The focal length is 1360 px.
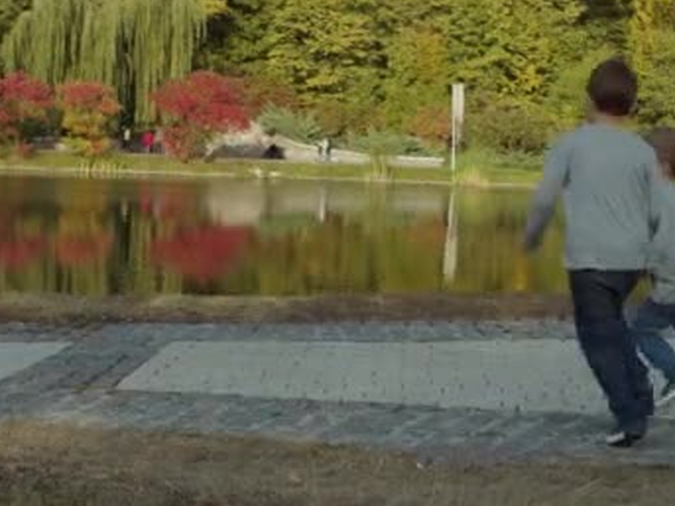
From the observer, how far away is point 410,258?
15818 mm

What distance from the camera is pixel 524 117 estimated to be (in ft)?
142

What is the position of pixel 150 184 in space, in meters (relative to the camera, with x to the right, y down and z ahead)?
(-4.29, -1.58, 31.18)

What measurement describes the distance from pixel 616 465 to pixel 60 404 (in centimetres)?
244

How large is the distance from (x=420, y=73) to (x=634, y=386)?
41165 mm

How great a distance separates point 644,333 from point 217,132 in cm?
3362

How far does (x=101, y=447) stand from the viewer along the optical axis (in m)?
4.97

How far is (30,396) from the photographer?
6148mm

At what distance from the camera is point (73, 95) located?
36583mm

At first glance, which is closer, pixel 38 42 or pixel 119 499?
pixel 119 499

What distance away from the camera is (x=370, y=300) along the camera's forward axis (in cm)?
994

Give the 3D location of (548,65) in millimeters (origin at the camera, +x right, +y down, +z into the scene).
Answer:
(7171, -6369, 46333)

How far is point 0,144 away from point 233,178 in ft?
21.4

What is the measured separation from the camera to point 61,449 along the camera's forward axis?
489 centimetres

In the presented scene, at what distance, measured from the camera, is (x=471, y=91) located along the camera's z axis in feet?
149

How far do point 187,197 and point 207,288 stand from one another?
13816 millimetres

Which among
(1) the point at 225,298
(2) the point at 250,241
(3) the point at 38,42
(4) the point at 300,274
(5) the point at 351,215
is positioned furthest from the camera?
(3) the point at 38,42

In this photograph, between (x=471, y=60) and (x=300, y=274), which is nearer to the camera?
(x=300, y=274)

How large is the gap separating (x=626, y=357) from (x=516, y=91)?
1630 inches

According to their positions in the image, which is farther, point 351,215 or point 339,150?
point 339,150

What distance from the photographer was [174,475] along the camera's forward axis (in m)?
4.55

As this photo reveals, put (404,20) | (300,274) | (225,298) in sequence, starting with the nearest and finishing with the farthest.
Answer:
(225,298)
(300,274)
(404,20)

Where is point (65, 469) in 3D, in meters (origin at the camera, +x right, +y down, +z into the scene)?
(-0.91, 0.73, 4.57)
